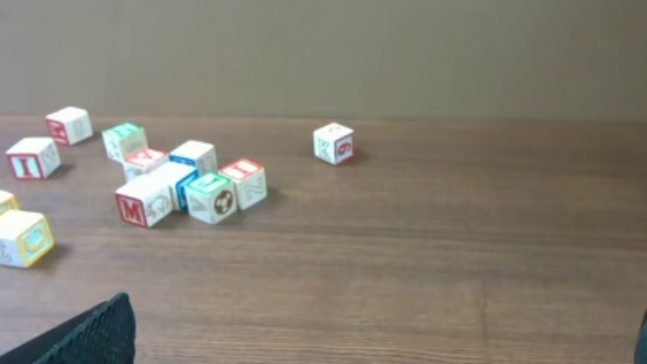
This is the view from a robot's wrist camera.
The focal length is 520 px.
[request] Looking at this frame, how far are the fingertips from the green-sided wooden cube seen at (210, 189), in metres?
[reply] About 0.365 m.
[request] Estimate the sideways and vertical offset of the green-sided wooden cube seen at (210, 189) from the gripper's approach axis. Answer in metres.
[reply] In the tool frame, pointing the fingers straight at the green-sided wooden cube seen at (210, 189) calls for a shift of 0.147 m left and 0.146 m down.
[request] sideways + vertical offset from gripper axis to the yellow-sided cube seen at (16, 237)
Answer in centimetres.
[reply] In the end effector's frame, pointing the fingers straight at the yellow-sided cube seen at (16, 237) calls for a shift of 26.9 cm left and 15.1 cm down.
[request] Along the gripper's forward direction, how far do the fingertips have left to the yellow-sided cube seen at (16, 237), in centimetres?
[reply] The yellow-sided cube seen at (16, 237) is 23.6 cm ahead.
